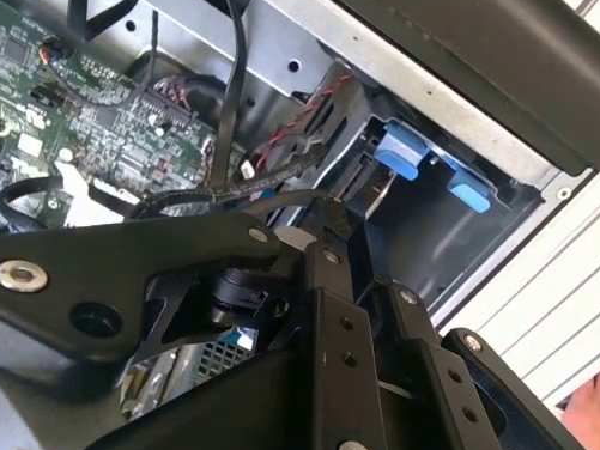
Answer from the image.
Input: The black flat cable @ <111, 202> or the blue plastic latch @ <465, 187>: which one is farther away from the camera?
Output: black flat cable
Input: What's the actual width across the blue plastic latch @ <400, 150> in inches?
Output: 0.6
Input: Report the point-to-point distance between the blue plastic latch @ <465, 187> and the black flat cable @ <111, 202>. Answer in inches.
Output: 5.9
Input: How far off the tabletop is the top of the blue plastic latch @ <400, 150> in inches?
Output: 6.3
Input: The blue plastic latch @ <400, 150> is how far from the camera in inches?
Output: 6.6
